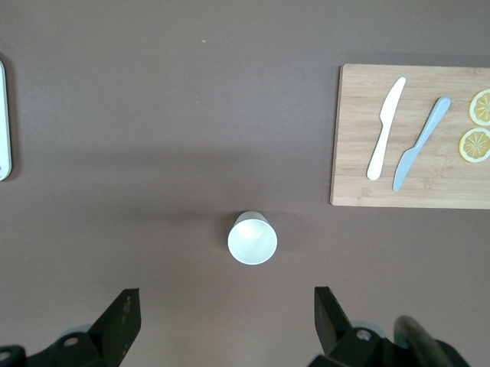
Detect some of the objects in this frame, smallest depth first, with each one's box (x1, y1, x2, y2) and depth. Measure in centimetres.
light blue knife: [393, 96, 451, 191]; 49.8 cm
white knife: [367, 77, 406, 180]; 50.0 cm
white knife: [0, 61, 11, 180]; 51.0 cm
lemon slice: [459, 128, 490, 163]; 51.3 cm
wooden cutting board: [331, 64, 490, 209]; 52.2 cm
white cup: [228, 211, 277, 265]; 53.2 cm

